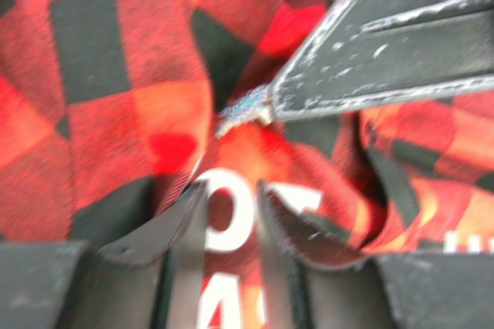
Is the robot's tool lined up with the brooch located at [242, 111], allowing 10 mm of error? Nope.
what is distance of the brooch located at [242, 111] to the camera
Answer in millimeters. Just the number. 140
